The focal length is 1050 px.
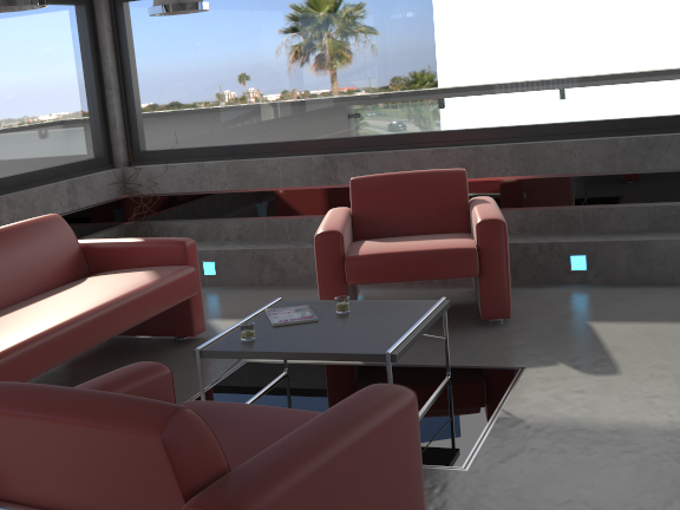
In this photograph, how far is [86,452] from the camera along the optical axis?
2.67 metres

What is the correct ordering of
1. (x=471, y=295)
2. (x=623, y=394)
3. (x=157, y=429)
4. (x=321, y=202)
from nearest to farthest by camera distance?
1. (x=157, y=429)
2. (x=623, y=394)
3. (x=471, y=295)
4. (x=321, y=202)

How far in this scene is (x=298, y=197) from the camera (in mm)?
8426

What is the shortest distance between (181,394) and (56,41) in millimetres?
3905

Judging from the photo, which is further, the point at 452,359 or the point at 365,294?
the point at 365,294

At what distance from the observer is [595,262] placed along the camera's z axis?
7.37 meters

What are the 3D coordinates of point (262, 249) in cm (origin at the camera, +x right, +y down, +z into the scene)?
(-61, -4, 819)

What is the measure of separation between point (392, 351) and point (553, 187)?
357 centimetres

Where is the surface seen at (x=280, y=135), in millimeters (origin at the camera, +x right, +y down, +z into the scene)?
(-490, -980, 8571)

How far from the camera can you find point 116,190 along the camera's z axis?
8811mm

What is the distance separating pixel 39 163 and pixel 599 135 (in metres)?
4.21

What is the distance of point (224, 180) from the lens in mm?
8606

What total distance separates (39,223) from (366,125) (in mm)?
2879

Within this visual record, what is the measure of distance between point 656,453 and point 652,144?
11.9 ft

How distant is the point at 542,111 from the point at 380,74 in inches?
50.0

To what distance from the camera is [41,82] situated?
8093mm

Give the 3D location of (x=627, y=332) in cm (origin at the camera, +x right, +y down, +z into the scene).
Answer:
(165, 45, 613)

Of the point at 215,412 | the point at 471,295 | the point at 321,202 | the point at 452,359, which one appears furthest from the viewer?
the point at 321,202

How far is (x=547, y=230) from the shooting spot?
7.83m

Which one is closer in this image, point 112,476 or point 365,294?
point 112,476

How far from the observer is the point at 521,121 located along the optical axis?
792 cm

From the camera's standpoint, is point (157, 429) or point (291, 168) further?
point (291, 168)

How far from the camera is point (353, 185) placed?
7.26 m
